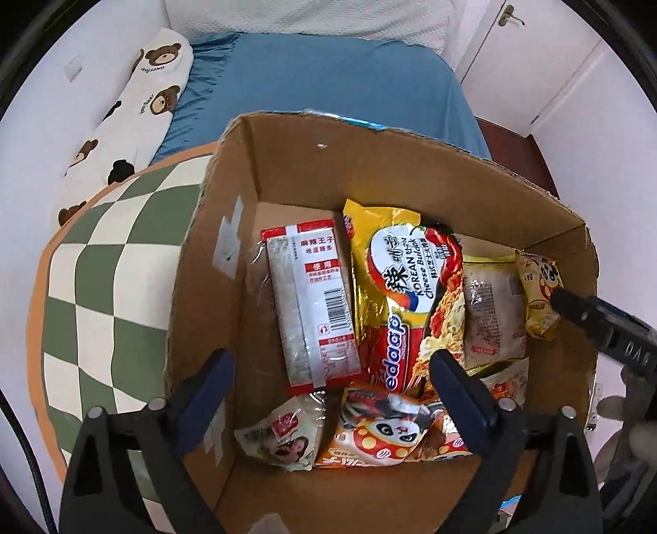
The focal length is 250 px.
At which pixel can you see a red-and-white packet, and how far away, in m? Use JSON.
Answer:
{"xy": [311, 304], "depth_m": 0.193}

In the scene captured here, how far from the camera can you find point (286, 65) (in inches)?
29.62

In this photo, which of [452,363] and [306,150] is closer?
[452,363]

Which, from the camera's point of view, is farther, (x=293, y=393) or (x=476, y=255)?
(x=476, y=255)

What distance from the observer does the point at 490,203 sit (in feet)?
0.584

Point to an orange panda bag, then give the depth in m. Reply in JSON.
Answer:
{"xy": [390, 431], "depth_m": 0.153}

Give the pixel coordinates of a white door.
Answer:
[534, 61]

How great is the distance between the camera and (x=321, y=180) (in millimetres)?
179

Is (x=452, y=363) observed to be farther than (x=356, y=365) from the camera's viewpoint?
No

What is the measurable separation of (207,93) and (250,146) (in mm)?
953

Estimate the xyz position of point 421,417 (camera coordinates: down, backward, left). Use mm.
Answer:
(97, -149, -63)

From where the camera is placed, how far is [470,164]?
13.9 centimetres

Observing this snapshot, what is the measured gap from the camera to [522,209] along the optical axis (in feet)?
0.571

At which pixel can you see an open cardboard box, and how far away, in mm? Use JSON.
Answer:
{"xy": [296, 156], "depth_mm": 152}

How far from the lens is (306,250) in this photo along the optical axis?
0.660ft

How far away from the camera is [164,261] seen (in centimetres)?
19.2

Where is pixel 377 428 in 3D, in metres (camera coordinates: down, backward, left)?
(0.108, -0.157, -0.034)

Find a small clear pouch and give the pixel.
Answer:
[283, 435]

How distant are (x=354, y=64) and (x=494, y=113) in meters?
1.370

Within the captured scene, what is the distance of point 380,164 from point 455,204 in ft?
0.269

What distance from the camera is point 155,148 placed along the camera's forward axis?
0.625 meters

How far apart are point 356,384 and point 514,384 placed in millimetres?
184
